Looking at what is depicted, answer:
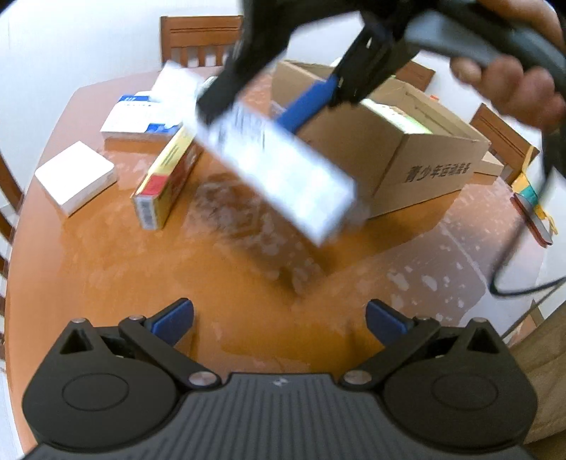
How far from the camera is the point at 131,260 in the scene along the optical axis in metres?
0.189

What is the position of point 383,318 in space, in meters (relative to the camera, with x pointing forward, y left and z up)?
(0.118, -0.051, -0.039)

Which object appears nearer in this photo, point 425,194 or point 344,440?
point 344,440

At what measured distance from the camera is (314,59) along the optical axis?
121.9 centimetres

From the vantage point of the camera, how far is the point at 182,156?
0.751 feet

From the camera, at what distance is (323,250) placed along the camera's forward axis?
0.235 meters

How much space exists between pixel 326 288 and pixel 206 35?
117.9 centimetres

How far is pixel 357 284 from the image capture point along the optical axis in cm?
21.8

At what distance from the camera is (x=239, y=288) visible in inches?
7.67

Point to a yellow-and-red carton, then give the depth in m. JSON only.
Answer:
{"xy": [166, 177], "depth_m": 0.203}

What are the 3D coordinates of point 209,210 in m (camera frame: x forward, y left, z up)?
(0.240, 0.067, 0.027)

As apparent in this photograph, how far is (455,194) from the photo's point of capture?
37.5 centimetres

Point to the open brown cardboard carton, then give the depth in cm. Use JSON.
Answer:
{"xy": [424, 166], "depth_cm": 25.6}

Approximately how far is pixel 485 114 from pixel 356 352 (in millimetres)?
1335

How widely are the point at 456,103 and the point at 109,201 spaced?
1.506 meters

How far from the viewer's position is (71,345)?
0.067 meters

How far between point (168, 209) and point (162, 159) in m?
0.047

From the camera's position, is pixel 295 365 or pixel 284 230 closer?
pixel 295 365

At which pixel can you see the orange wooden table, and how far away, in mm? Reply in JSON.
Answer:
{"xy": [177, 269], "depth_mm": 194}

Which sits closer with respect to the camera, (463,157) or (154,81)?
(463,157)

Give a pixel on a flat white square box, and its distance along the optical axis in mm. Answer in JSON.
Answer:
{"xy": [76, 177], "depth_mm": 208}
